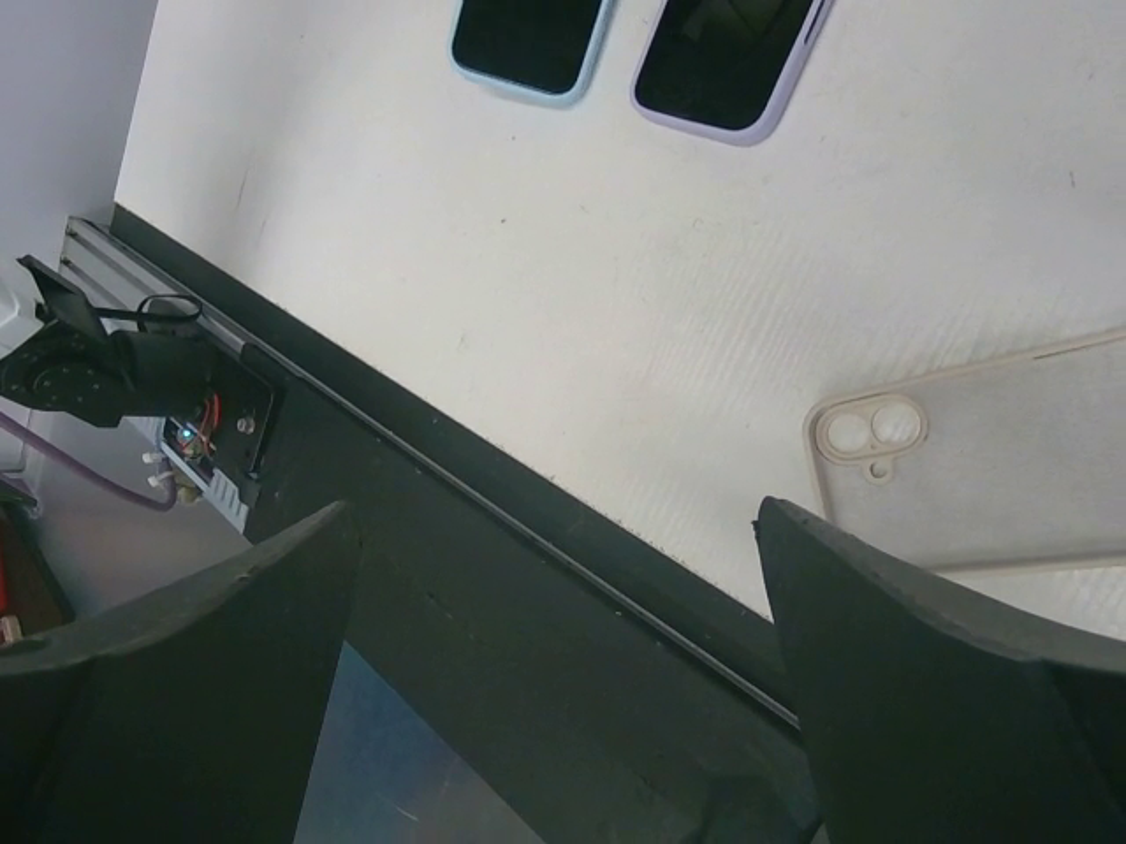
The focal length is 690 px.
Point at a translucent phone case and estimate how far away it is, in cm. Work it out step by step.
Pixel: (987, 466)
Edge pixels: (965, 368), (972, 570)
Span in pixels = √((972 - 965)² + (570 - 368)²) = 202 px
Actual span ≈ 7.4 cm
Distance = focal length × actual span / span in pixels = 690 × 7.4 / 202 = 25.3 cm
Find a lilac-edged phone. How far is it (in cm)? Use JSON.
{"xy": [722, 65], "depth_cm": 29.6}
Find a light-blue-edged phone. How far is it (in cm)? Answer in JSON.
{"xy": [533, 48], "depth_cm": 35.7}
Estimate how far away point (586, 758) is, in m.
0.34
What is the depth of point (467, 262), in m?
0.39
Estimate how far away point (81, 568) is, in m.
0.66
